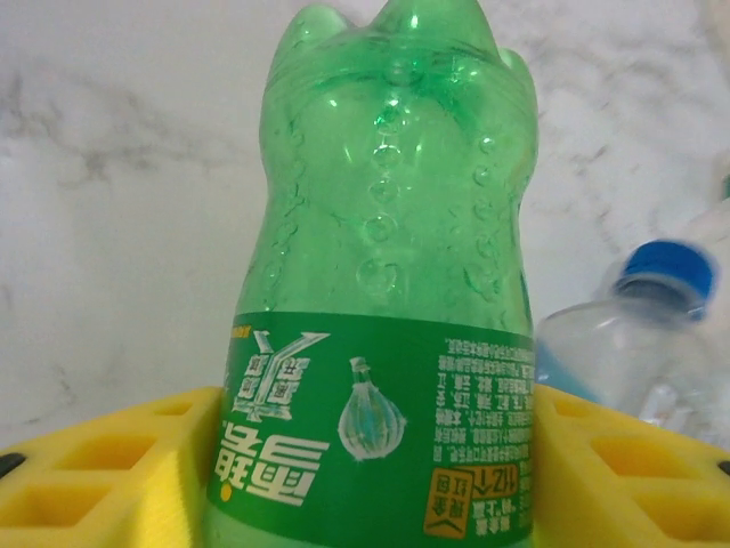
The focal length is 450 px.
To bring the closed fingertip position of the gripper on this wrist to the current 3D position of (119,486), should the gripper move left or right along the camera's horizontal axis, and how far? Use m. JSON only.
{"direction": "left", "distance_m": 0.034}

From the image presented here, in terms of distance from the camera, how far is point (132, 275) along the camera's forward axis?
0.445 feet

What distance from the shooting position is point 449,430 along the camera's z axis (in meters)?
0.07

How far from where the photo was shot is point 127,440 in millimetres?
72

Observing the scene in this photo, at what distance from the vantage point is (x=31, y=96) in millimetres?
138

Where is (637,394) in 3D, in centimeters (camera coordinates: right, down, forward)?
(7.7, 3.4, 12.4)

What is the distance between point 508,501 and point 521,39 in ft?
0.74

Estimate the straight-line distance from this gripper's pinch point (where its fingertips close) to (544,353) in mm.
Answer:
89

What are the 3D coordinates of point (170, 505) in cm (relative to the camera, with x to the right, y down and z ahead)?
(-3.1, 3.8, 7.2)

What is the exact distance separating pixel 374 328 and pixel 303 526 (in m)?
0.03

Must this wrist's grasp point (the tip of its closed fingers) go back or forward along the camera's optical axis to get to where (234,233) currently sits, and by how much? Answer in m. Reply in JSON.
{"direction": "forward", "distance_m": 0.055}

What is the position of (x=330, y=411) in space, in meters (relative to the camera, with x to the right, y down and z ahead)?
(-0.005, 0.021, 0.068)

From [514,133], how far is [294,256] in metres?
0.05

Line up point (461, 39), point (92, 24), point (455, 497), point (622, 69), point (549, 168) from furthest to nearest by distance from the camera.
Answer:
point (622, 69) → point (549, 168) → point (92, 24) → point (461, 39) → point (455, 497)

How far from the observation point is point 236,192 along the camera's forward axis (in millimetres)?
153

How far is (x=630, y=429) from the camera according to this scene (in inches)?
2.91

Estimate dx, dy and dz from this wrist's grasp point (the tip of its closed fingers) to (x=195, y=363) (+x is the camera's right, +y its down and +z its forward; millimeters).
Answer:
(-52, -2, 40)

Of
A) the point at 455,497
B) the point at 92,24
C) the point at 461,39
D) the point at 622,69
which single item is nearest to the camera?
the point at 455,497

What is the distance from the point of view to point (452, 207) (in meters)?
0.08

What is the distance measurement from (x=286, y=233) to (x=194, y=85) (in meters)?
0.11

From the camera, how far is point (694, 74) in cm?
27.3

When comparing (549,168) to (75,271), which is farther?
(549,168)

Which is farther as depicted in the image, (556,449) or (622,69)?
(622,69)

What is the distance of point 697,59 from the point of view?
278 millimetres

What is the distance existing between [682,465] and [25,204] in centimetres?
16.8

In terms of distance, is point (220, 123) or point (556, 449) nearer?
point (556, 449)
